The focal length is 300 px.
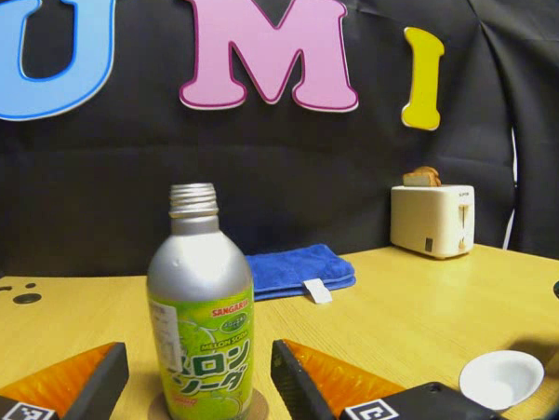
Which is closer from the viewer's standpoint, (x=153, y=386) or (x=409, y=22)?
(x=153, y=386)

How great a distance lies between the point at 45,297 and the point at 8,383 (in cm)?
28.4

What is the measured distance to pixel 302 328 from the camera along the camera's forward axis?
37.2 centimetres

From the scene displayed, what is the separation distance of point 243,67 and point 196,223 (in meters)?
0.449

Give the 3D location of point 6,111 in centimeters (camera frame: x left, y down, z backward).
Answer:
(45.6, -20.4, -32.3)

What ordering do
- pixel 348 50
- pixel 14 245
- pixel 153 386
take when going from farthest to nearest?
pixel 348 50 > pixel 14 245 > pixel 153 386

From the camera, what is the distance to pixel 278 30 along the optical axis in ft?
1.573

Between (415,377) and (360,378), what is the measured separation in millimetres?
195

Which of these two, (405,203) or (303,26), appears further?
(405,203)

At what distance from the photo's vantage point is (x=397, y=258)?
674 mm

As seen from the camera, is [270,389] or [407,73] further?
[407,73]

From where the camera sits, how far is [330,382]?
107 mm

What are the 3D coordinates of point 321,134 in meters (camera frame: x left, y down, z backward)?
(-0.092, -0.172, -0.592)

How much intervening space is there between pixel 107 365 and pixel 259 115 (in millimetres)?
513

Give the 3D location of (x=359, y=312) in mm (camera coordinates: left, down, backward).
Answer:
(-126, 167, -408)

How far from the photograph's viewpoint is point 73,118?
15.47 inches

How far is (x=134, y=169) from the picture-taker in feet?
1.543

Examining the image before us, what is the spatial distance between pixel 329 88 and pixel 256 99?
6.38 inches

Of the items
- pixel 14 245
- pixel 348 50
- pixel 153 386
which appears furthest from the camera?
pixel 348 50

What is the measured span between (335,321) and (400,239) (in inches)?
17.07

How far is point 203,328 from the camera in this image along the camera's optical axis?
13.8 centimetres

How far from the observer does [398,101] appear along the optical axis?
0.639 metres

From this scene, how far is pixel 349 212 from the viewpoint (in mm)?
694
